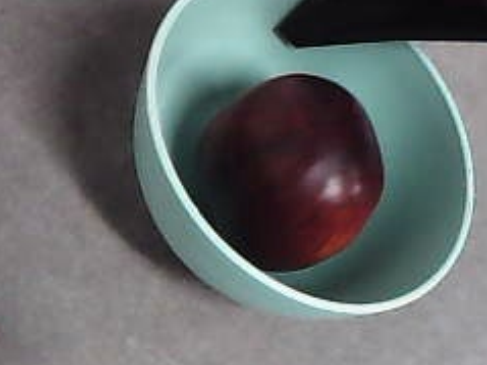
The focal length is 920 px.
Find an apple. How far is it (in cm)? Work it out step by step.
Location: (292, 168)
Endpoints: (240, 100), (346, 248)
Span in the image = √((346 − 240)² + (248 − 100)²) = 182 px
Actual span ≈ 5.9 cm
Depth = focal length × actual span / span in the image = 920 × 5.9 / 182 = 29.8 cm
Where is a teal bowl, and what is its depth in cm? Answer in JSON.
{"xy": [214, 49], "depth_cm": 32.5}
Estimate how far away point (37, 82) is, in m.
0.319
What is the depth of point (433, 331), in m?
0.371
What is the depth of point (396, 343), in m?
0.362
